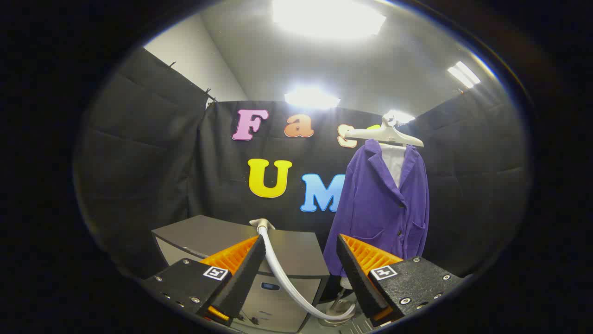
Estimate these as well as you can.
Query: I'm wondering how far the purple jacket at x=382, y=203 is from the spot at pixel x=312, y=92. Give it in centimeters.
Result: 302.6 cm.
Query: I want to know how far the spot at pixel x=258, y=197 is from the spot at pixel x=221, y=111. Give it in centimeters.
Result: 84.8 cm.
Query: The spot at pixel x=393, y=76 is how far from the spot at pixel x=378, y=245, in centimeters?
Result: 275.5 cm.
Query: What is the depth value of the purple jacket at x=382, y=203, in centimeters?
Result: 45.1 cm.
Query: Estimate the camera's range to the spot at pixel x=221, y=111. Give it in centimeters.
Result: 102.6 cm.
